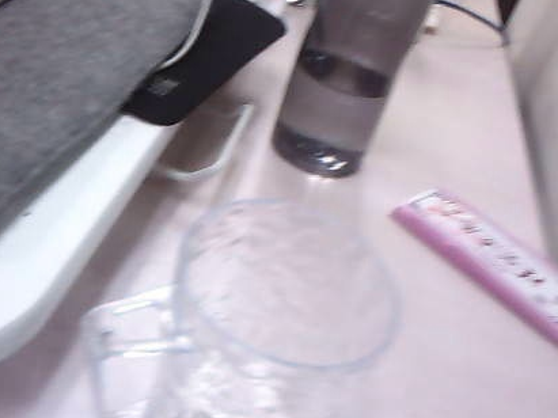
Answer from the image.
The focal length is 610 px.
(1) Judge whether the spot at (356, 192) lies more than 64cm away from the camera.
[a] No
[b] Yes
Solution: a
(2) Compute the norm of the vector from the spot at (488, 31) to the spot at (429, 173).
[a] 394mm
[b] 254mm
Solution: a
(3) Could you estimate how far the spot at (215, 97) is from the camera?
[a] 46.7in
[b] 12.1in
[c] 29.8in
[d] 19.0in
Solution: d
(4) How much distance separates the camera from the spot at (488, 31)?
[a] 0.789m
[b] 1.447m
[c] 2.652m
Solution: a
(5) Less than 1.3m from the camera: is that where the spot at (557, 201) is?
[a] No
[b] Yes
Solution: b
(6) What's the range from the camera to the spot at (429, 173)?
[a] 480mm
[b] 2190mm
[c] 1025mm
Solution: a
